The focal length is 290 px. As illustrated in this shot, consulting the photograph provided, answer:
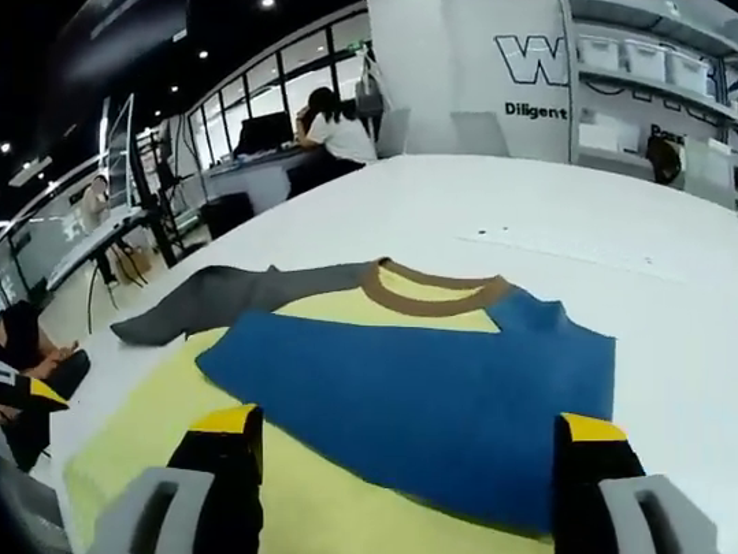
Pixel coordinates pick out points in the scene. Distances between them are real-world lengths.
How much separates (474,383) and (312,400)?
4.04 inches

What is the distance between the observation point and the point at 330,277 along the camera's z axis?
30.7 centimetres

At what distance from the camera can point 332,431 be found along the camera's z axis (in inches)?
5.92

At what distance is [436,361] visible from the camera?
0.18 meters

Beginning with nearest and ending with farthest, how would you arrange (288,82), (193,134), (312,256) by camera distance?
1. (312,256)
2. (288,82)
3. (193,134)

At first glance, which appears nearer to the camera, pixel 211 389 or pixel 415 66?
pixel 211 389

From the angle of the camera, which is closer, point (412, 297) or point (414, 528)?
point (414, 528)

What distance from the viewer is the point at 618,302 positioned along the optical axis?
0.19 metres

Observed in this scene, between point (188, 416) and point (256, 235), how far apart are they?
37.0cm

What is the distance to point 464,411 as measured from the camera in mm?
145

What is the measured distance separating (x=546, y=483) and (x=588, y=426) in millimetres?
54

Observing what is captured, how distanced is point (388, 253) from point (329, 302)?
0.11 metres

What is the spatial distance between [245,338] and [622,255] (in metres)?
0.42

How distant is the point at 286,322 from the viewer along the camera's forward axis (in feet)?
0.82

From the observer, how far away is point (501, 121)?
194.9cm

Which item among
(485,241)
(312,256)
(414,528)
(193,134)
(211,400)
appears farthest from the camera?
(193,134)

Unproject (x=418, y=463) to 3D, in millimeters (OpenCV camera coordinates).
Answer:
(23, 96, 125)

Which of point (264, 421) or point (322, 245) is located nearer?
point (264, 421)

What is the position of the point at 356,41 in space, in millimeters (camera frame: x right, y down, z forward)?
(-229, -2675, 2473)

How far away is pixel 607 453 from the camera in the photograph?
0.05 m

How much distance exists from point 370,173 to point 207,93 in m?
5.66

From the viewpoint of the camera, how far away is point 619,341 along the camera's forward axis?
0.509 feet

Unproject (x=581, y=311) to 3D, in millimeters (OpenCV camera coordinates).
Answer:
(178, 29, 194)
